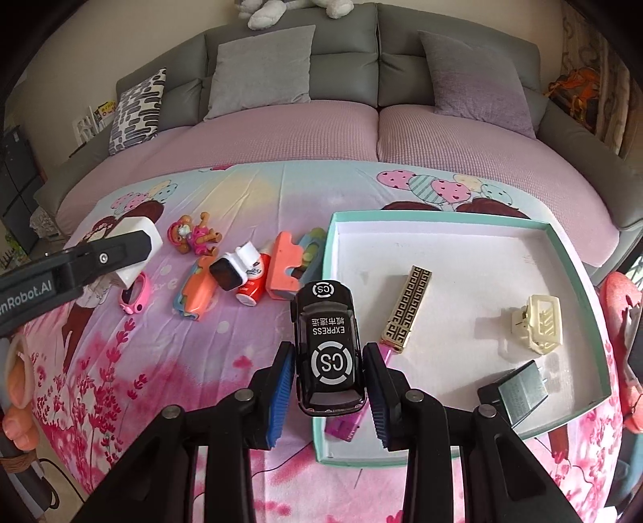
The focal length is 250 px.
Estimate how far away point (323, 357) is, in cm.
10.1
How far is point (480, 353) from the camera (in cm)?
17.7
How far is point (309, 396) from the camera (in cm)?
9.6
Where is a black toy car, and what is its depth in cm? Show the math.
Location: (322, 315)
Opposite edges: (297, 351), (359, 344)
Apparent span = √((359 − 297)² + (351 − 344)²) = 62 px
True span ≈ 2.8 cm
Depth = focal length × true span / apparent span = 250 × 2.8 / 62 = 11.3 cm
